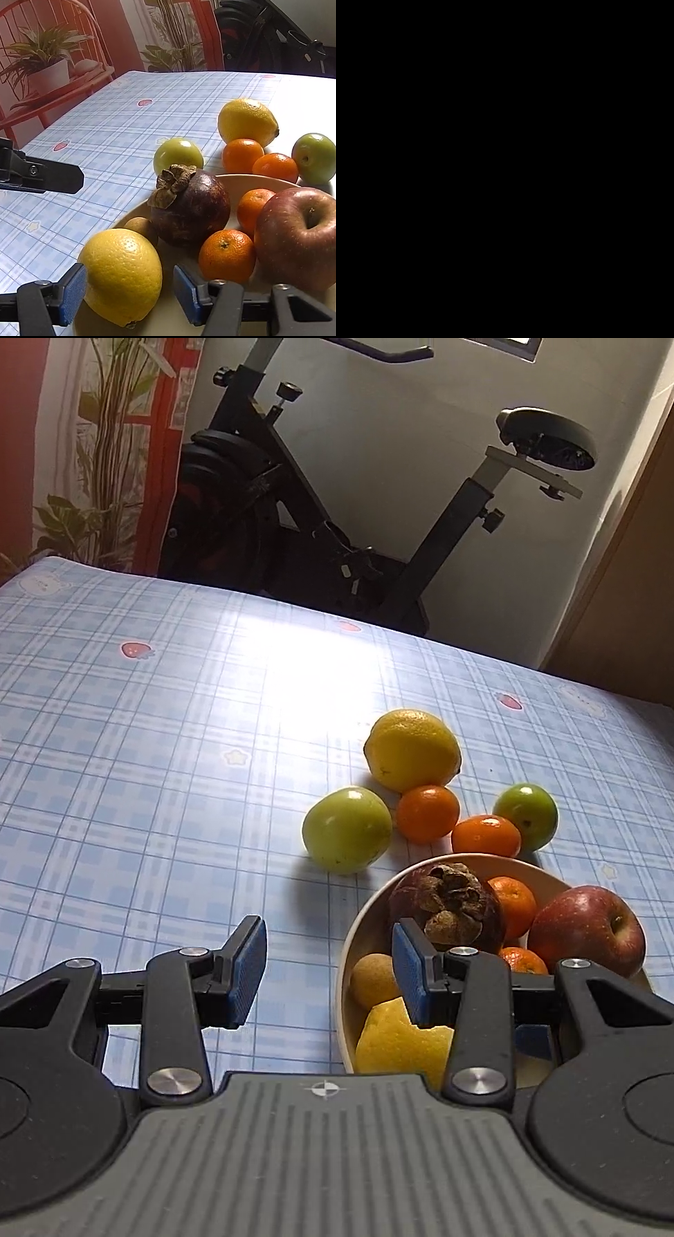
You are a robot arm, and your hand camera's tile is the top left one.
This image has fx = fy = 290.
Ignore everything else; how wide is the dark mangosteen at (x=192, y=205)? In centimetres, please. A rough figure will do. approx. 5 cm
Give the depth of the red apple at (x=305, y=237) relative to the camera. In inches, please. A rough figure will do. approx. 5 in
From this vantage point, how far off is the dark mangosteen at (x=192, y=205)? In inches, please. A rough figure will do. approx. 7 in
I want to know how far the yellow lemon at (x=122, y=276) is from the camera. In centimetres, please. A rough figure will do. approx. 16 cm
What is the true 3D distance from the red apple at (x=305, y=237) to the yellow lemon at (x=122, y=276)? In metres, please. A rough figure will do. approx. 0.10 m
